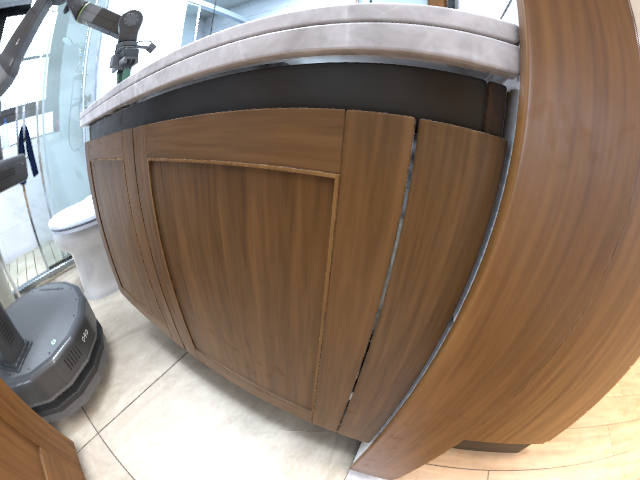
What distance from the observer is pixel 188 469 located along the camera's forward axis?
1.227 feet

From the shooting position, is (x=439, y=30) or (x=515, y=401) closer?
(x=439, y=30)

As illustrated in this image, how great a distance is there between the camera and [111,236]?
0.531 meters

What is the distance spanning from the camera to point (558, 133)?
0.310ft

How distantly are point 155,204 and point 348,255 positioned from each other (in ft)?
1.093

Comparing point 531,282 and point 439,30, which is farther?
point 531,282

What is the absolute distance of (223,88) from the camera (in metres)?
0.231

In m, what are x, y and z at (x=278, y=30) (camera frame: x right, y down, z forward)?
(-0.036, -0.182, 0.155)

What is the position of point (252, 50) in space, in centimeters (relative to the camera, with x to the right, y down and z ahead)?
(-6.2, -17.3, 17.0)

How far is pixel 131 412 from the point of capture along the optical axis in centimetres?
46.8

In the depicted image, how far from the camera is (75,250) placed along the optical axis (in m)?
0.728

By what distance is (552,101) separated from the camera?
3.47 inches

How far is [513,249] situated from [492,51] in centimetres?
14.3

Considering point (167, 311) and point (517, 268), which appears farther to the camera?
point (167, 311)

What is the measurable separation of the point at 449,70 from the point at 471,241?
19.4 cm

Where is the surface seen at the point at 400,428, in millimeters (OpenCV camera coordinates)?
(119, 279, 272)

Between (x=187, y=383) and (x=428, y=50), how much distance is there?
94.9 centimetres

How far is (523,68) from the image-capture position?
0.303ft

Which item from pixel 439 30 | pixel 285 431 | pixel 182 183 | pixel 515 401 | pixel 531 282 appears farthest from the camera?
pixel 285 431

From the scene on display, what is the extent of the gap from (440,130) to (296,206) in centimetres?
14.6

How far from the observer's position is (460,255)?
18.0 cm

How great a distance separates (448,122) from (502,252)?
0.360 ft

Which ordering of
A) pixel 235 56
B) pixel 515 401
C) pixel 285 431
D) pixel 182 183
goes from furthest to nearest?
pixel 285 431, pixel 515 401, pixel 182 183, pixel 235 56
